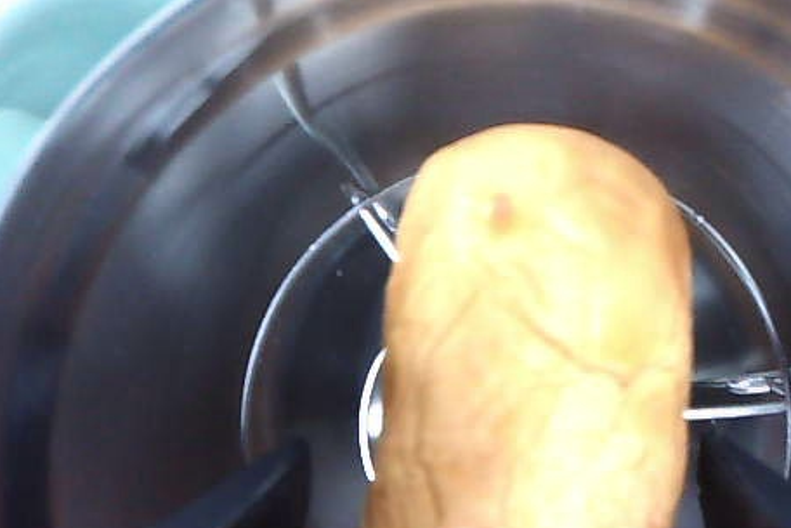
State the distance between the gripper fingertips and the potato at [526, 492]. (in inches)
approximately 0.7 inches
